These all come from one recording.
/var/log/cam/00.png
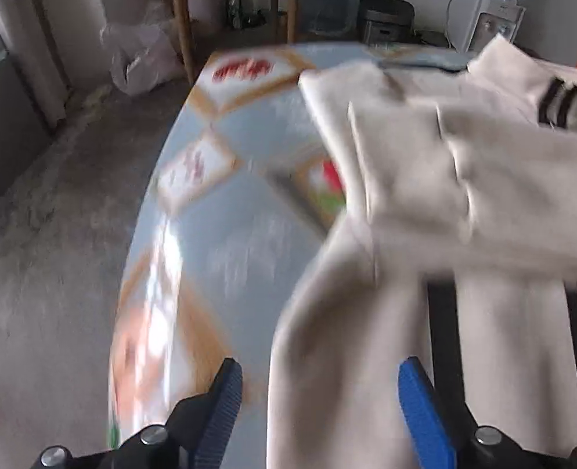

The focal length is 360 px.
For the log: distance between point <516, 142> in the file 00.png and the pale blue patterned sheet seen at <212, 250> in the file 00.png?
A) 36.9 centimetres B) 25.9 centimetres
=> B
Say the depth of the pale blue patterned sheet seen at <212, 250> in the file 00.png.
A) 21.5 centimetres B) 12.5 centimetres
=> A
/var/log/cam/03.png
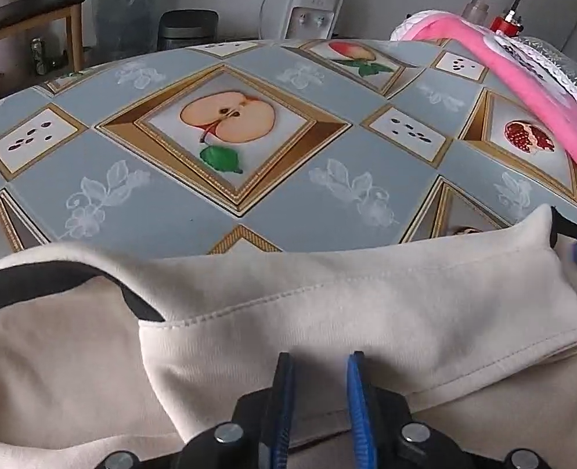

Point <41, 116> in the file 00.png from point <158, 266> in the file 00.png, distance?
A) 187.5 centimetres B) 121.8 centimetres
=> B
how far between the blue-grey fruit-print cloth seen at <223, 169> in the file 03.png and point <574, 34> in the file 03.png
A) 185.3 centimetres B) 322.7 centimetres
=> B
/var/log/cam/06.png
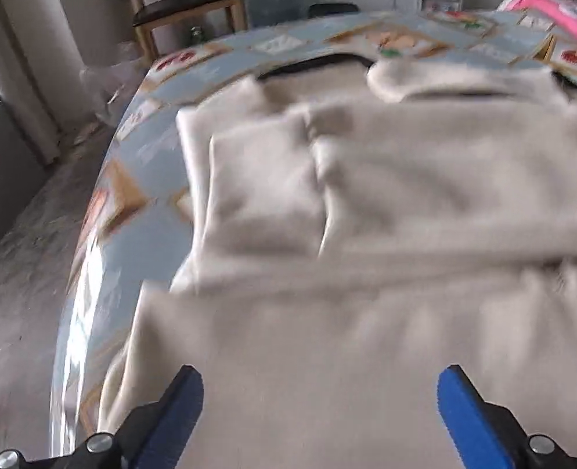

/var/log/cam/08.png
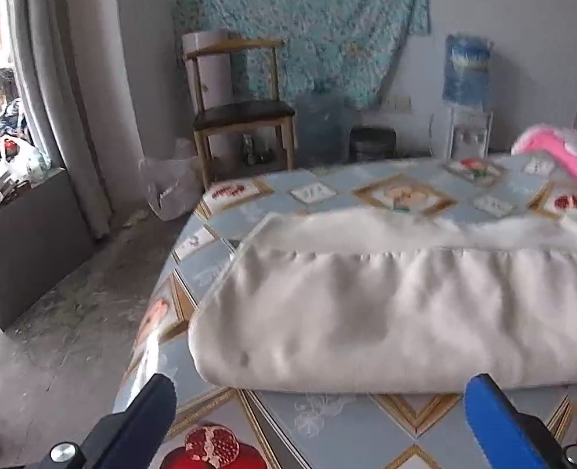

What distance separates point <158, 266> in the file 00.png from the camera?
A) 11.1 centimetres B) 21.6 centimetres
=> B
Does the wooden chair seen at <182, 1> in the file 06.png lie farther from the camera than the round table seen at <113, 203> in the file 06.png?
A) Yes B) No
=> A
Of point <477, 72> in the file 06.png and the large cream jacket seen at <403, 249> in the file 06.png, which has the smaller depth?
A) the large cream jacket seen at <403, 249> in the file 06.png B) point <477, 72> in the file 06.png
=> A
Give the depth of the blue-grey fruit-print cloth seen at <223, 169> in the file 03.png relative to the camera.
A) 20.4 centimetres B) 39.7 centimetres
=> A
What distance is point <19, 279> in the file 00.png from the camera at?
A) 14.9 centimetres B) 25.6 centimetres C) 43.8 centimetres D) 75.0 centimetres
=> D
